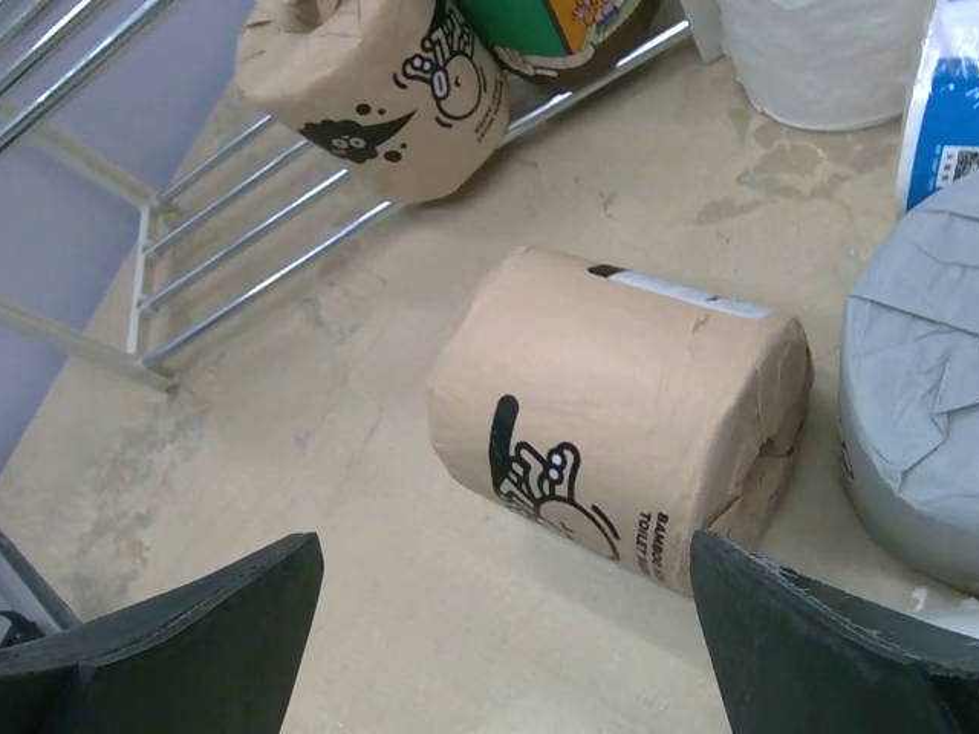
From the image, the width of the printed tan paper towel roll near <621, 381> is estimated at 9.6 centimeters.
